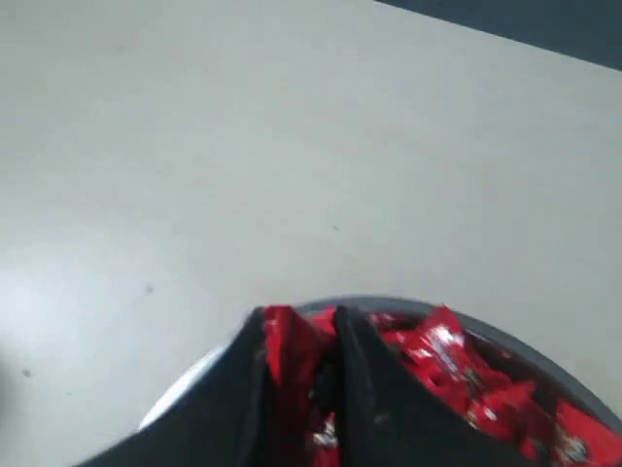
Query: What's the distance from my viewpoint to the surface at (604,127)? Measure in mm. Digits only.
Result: 351
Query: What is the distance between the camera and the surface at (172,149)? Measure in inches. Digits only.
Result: 14.5
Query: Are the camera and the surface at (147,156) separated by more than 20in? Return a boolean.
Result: False
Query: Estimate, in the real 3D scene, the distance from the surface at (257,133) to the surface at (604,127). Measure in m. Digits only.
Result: 0.256
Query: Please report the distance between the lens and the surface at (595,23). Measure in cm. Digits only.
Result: 44.0
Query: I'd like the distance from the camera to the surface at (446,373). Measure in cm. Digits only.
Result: 21.4
